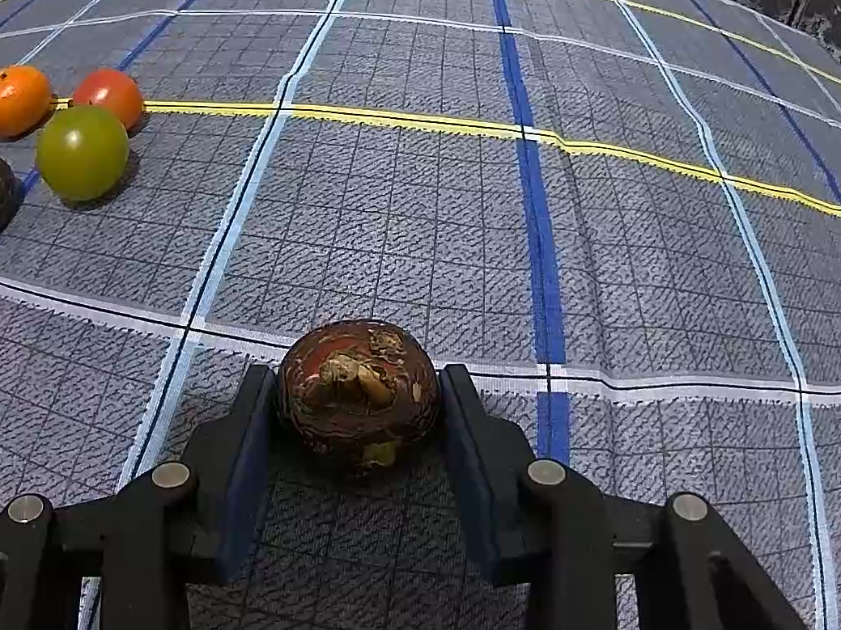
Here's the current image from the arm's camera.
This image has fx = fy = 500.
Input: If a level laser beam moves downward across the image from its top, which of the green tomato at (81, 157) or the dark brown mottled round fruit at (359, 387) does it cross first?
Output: the green tomato
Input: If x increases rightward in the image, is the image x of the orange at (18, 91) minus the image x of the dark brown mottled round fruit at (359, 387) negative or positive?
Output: negative
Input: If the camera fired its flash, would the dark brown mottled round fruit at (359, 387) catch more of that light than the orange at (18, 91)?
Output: yes
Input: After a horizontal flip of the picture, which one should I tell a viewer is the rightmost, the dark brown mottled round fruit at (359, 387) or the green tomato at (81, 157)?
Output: the green tomato
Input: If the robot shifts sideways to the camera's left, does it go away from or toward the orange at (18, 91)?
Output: toward
